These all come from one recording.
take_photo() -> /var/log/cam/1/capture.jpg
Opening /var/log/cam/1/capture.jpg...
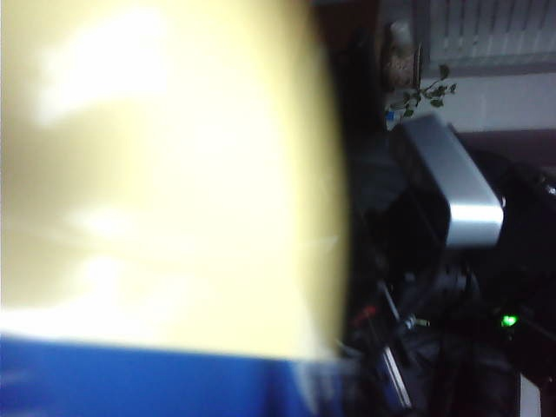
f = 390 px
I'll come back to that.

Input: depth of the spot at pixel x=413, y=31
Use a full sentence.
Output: From the viewpoint of this photo, the spot at pixel x=413, y=31 is 1051 millimeters away.
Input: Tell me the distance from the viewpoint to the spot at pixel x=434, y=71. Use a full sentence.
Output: Seen from the camera, the spot at pixel x=434, y=71 lies at a depth of 1133 millimeters.
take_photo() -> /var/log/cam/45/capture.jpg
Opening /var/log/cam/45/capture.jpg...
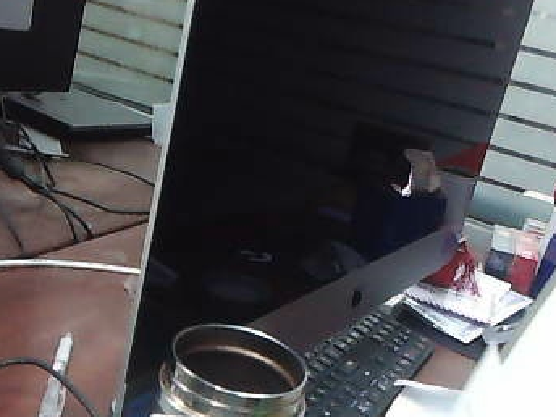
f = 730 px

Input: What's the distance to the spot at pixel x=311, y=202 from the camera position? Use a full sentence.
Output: From the lens, the spot at pixel x=311, y=202 is about 489 millimeters away.
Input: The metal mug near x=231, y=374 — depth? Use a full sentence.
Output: The distance between the lens and the metal mug near x=231, y=374 is 406 millimeters.
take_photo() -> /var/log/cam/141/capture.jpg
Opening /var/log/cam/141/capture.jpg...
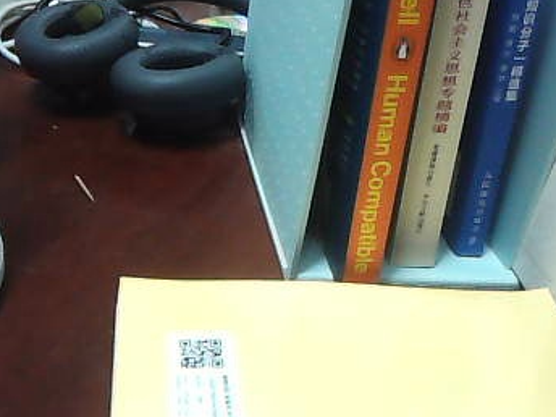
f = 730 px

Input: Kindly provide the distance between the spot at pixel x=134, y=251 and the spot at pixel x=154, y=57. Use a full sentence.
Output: The spot at pixel x=154, y=57 lies at a distance from the spot at pixel x=134, y=251 of about 164 millimeters.
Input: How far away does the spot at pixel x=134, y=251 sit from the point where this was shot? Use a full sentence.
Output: From where the picture was taken, the spot at pixel x=134, y=251 is about 345 millimeters away.
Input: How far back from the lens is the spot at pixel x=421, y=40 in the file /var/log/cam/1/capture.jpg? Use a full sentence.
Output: Relative to the camera, the spot at pixel x=421, y=40 in the file /var/log/cam/1/capture.jpg sits at a depth of 1068 millimeters.
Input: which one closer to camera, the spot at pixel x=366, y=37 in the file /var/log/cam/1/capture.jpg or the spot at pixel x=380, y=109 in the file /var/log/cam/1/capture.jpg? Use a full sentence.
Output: Between the spot at pixel x=366, y=37 in the file /var/log/cam/1/capture.jpg and the spot at pixel x=380, y=109 in the file /var/log/cam/1/capture.jpg, the lens is nearest to the spot at pixel x=366, y=37 in the file /var/log/cam/1/capture.jpg.
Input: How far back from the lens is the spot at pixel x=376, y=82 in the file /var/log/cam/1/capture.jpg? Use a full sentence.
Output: The depth of the spot at pixel x=376, y=82 in the file /var/log/cam/1/capture.jpg is 1002 millimeters.
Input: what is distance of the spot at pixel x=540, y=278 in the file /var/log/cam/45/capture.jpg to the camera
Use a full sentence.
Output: The z-distance from the camera to the spot at pixel x=540, y=278 in the file /var/log/cam/45/capture.jpg is 1048 millimeters.
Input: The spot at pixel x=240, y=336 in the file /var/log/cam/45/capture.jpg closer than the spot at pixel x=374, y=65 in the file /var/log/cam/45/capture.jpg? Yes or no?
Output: Yes
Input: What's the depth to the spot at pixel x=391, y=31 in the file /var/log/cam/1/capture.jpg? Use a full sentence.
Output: The spot at pixel x=391, y=31 in the file /var/log/cam/1/capture.jpg lies at roughly 1031 millimeters from the camera.
